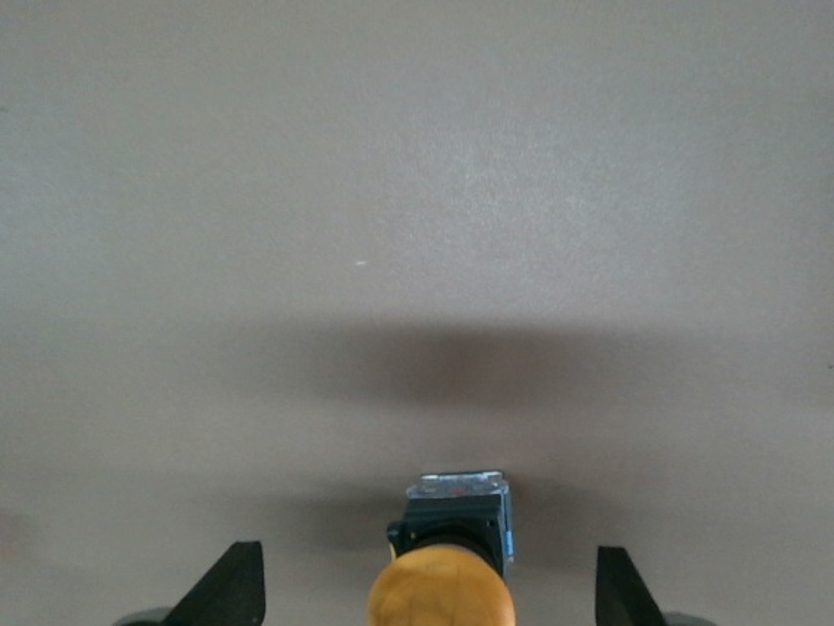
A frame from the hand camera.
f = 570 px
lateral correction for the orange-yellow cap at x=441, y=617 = right: 0.3 centimetres
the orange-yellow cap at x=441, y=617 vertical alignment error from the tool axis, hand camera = down: 0.4 centimetres
